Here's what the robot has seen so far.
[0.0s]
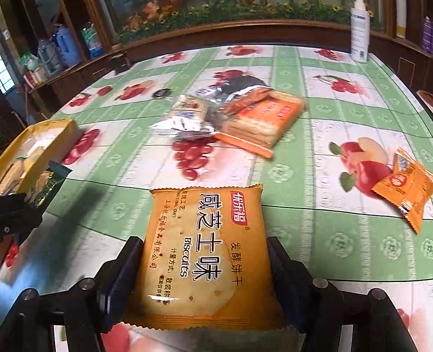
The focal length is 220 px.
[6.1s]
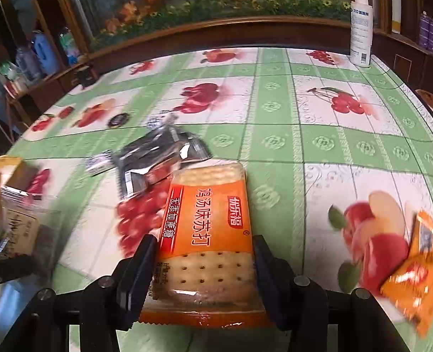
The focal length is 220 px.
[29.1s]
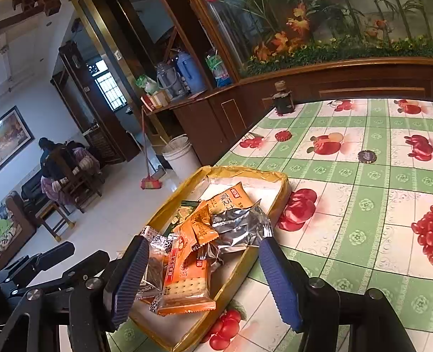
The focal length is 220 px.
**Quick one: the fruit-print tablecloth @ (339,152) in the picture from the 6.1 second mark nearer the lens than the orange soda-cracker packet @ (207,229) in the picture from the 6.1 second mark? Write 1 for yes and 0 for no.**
0

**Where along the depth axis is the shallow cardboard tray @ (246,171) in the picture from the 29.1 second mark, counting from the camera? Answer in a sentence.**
Seen from the camera, the shallow cardboard tray @ (246,171) in the picture from the 29.1 second mark lies at a depth of 0.384 m.

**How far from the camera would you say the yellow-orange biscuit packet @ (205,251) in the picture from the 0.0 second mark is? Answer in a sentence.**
The distance from the camera to the yellow-orange biscuit packet @ (205,251) in the picture from the 0.0 second mark is 0.105 m.

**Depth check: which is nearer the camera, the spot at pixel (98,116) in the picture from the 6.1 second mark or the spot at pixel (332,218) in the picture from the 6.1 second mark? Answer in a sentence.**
Between the spot at pixel (98,116) in the picture from the 6.1 second mark and the spot at pixel (332,218) in the picture from the 6.1 second mark, the one closer to the camera is the spot at pixel (332,218) in the picture from the 6.1 second mark.

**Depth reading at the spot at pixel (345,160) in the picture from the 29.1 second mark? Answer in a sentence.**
The depth of the spot at pixel (345,160) in the picture from the 29.1 second mark is 0.346 m.

